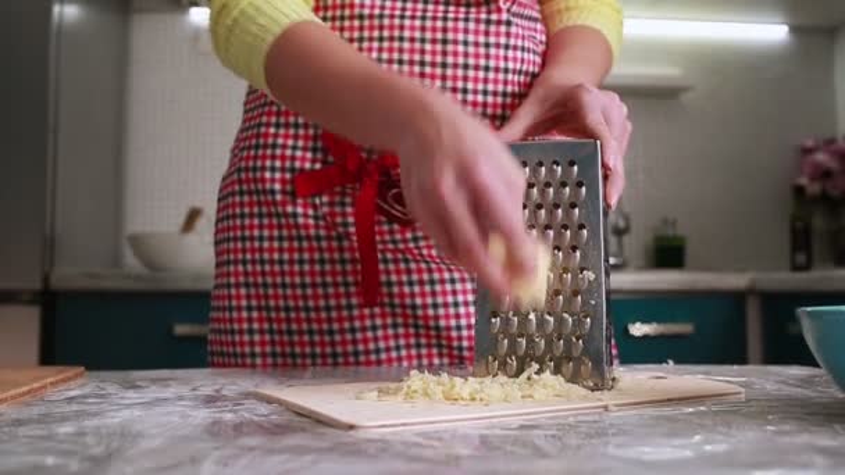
What's the camera depth reading for the red ribbon bow, in m?
Answer:
1.43 meters
Where along the depth axis is the spot at pixel x=320, y=61, counting from the camera, in m?
Answer:
1.21 meters
Estimate the true distance between the metal box grater at x=569, y=277 and the red ribbon bow at x=363, y=203. Use m.
Answer:
0.29 meters
From where this photo was taken, how far away is the metal box grater, in m?
Answer:
1.22 meters
Where along the depth axis is the shredded cheese, counting from the camera, in m?
Answer:
1.09 meters
What distance is the spot at pixel x=566, y=239 from the camera at, in m?
Answer:
1.22 meters
Need depth of the spot at pixel x=562, y=171 from the camera. Use m.
Answer:
1.21 meters
